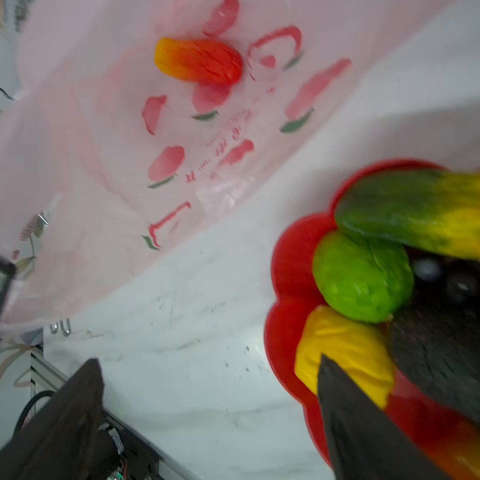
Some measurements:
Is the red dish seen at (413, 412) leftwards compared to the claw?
No
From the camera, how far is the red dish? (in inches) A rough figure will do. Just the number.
10
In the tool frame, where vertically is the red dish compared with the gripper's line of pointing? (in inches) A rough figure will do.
down by 6
